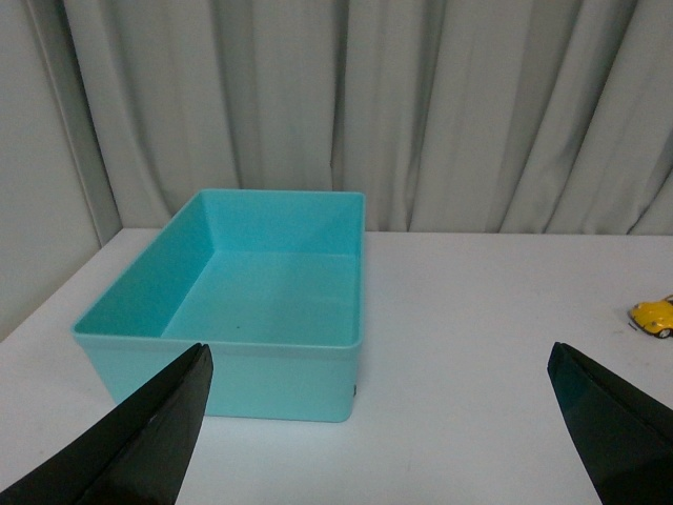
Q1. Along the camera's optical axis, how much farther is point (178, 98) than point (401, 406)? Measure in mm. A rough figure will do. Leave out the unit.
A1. 183

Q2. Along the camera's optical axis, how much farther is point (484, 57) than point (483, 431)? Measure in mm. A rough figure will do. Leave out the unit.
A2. 160

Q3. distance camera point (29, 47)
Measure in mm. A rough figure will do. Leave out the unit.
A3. 507

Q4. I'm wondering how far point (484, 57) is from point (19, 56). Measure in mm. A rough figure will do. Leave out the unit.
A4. 570

